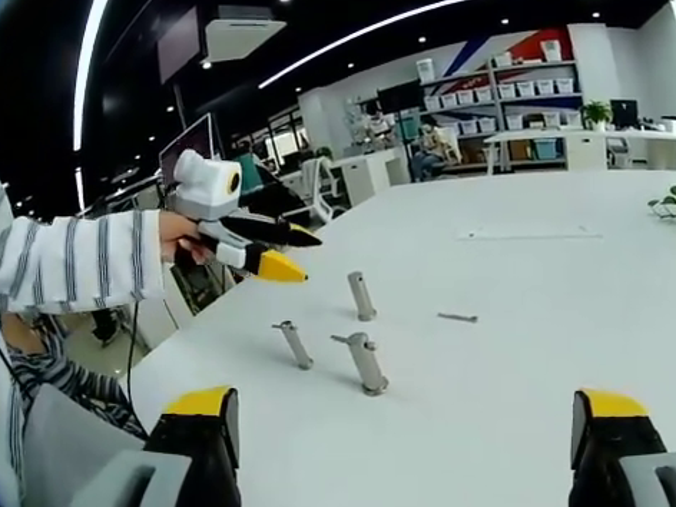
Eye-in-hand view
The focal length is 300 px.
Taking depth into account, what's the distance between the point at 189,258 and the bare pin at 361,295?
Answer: 0.221m
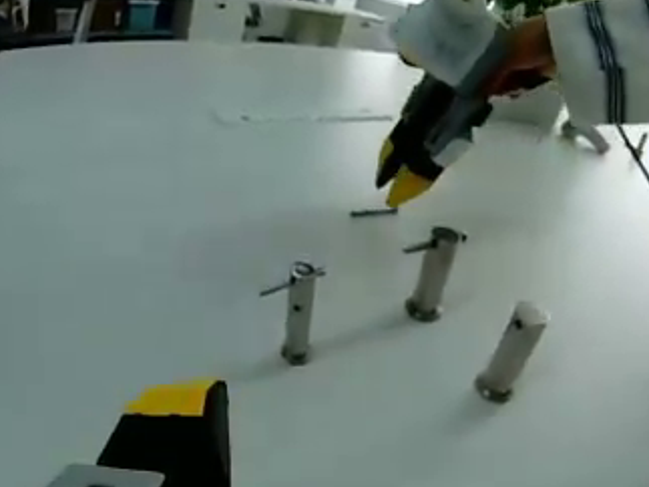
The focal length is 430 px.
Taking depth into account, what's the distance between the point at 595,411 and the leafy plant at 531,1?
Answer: 0.882m
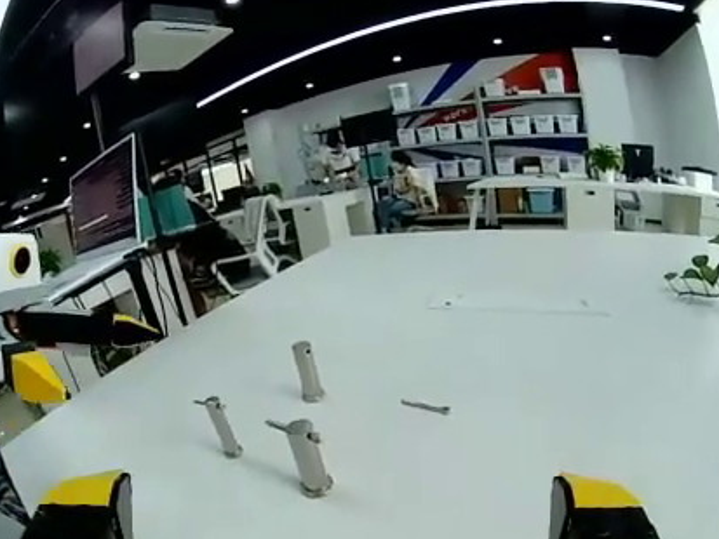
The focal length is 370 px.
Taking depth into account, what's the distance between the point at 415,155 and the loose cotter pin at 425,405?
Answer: 5.456m
